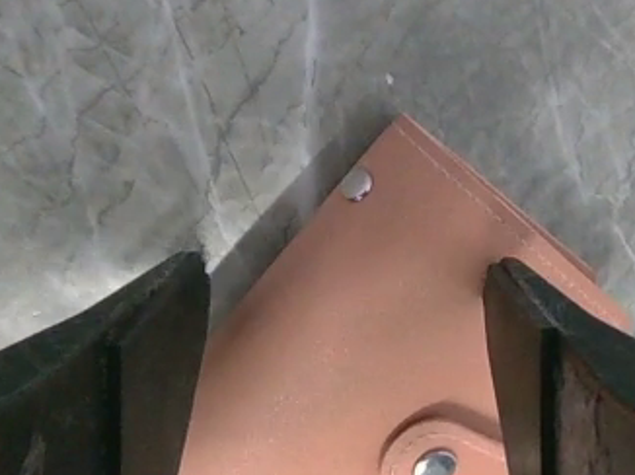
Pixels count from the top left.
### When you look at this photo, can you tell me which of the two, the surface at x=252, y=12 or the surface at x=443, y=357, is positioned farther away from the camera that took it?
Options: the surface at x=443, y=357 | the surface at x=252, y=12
the surface at x=443, y=357

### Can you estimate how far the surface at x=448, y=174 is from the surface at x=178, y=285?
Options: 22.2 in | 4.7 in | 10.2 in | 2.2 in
2.2 in

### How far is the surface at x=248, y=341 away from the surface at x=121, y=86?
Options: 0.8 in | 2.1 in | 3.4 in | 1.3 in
2.1 in

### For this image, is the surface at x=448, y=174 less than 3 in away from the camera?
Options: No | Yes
No

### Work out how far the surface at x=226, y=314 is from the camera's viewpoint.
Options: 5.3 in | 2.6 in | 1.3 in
5.3 in

